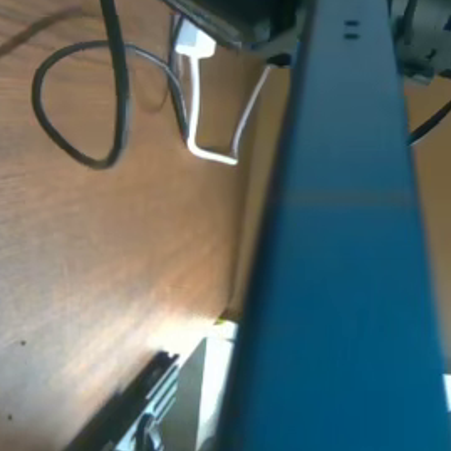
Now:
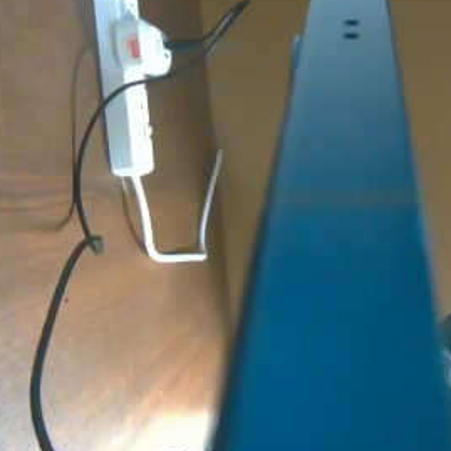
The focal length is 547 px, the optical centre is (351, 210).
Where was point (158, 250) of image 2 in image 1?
[196, 142]
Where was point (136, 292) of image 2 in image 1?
[168, 180]
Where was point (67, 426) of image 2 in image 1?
[80, 297]
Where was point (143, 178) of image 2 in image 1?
[200, 61]
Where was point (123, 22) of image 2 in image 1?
out of view
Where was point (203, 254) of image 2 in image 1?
[234, 159]
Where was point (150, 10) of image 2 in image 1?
out of view
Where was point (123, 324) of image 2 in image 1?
[149, 209]
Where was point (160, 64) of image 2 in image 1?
out of view
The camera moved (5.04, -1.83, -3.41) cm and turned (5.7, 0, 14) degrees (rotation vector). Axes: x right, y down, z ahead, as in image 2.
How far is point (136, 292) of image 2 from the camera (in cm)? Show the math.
Match in image 1: (168, 180)
Lens distortion: small
With the camera's turn undone = (168, 180) rotated by (-5.7, 0, -14) degrees = (172, 279)
Disparity in x = 172 - 136 = 36 px
Pixels from centre = 172 - 351 = -179 px
Depth = (focal length * move right - pixels from centre * move ahead) / disparity = (547 * 5.04 - (-179) * (-3.41)) / 36 = (2756.88 - 610.39) / 36 = 2146.49 / 36 = 59.6 cm
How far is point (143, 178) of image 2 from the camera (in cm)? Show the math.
Match in image 1: (200, 61)
Lens distortion: small
With the camera's turn undone = (200, 61) rotated by (-5.7, 0, -14) degrees = (178, 157)
Disparity in x = 178 - 143 = 35 px
Pixels from centre = 178 - 351 = -173 px
Depth = (focal length * move right - pixels from centre * move ahead) / disparity = (547 * 5.04 - (-173) * (-3.41)) / 35 = (2756.88 - 589.93) / 35 = 2166.95 / 35 = 61.9 cm
